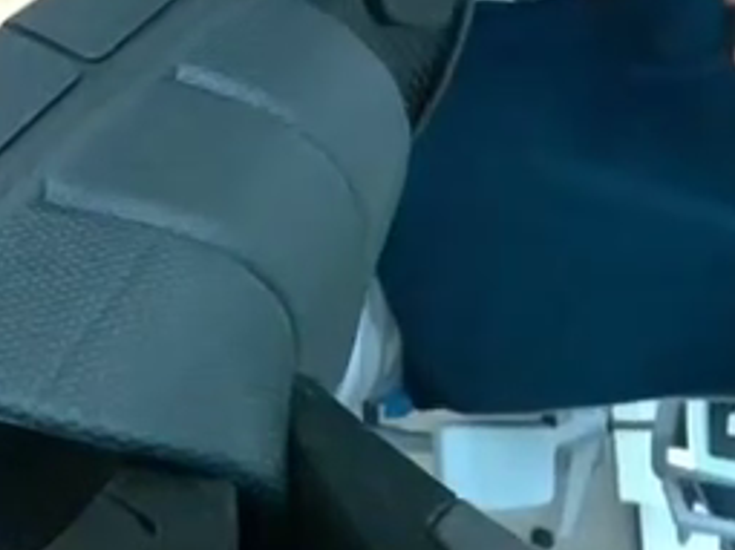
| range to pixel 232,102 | 11.1 cm |
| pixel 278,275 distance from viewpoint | 10.4 cm |
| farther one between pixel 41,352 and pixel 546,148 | pixel 546,148 |
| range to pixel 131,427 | 8.2 cm |
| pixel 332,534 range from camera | 7.3 cm |
